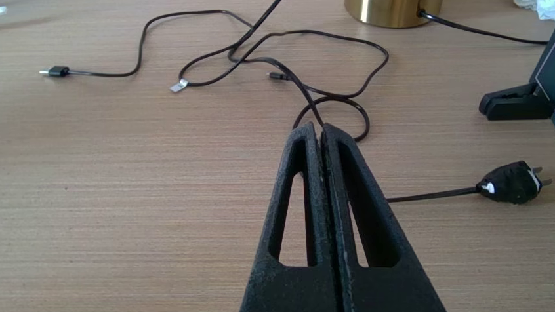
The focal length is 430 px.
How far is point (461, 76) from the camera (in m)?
0.449
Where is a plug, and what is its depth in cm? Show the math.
Position in the image: (510, 185)
Edge pixels: (506, 165), (522, 203)
Size in pixels = sqrt((522 - 506)**2 + (203 - 165)**2) = 41 px
Actual size ~ 3.2 cm
Distance = focal length * actual size / size in pixels = 430 * 3.2 / 41 = 33.6 cm
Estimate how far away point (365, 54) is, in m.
0.479
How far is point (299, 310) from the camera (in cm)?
7.1
